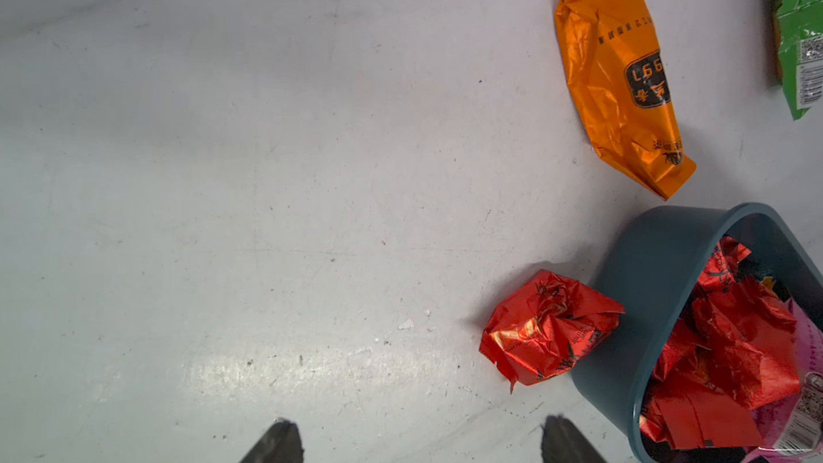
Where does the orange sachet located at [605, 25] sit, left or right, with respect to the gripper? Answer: right
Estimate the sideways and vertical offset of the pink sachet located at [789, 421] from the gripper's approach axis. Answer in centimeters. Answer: 25.5 centimeters right and 14.1 centimeters down
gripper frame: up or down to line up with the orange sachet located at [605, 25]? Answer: up
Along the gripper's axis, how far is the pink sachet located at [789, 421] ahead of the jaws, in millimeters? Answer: approx. 105 millimeters
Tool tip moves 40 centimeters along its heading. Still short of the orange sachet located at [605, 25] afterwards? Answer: no
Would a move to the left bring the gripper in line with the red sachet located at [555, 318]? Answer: no
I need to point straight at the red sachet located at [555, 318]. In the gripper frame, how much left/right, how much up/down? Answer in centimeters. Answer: 9.2 centimeters right and 6.9 centimeters down
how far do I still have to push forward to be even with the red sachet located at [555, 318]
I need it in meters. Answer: approx. 0.117 meters
